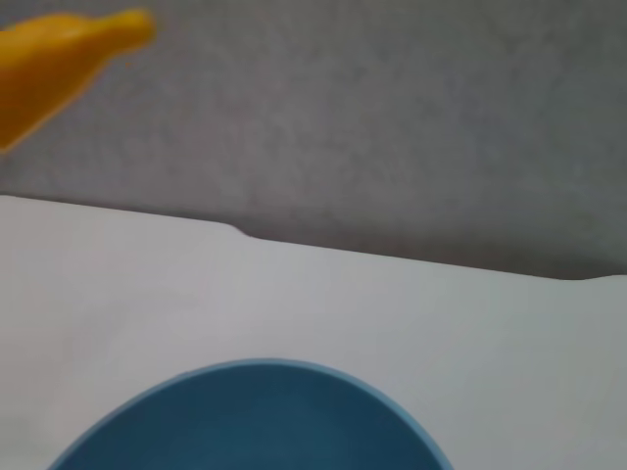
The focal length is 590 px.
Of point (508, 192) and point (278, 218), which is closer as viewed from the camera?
point (508, 192)

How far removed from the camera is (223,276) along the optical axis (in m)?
0.588

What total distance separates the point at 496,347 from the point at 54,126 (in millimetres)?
577

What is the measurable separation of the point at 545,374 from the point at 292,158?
332 mm

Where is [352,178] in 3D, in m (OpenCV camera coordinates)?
(0.033, -0.060, 0.614)

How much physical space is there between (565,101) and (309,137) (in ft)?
0.797

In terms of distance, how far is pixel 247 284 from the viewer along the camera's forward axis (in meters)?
0.571

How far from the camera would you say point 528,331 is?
0.475 m

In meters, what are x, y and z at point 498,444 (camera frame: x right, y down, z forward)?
(0.110, 0.129, 0.371)

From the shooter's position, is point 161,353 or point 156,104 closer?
point 161,353

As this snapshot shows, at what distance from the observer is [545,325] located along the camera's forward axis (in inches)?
18.92

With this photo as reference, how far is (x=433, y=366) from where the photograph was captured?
0.442m

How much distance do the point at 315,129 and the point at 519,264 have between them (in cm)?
24.4

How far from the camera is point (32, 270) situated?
24.44 inches

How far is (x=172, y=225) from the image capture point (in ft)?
2.303

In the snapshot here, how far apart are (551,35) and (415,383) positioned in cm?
29.3

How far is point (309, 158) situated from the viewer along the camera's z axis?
0.622 meters

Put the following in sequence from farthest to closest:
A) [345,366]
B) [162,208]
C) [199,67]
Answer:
[162,208]
[199,67]
[345,366]

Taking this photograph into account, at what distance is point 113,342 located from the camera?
1.633 feet

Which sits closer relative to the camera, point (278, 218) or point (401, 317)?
point (401, 317)

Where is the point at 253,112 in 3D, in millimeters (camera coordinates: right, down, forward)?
(-70, -130, 620)

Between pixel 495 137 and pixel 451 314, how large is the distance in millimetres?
165

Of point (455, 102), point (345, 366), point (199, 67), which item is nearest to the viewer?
point (345, 366)
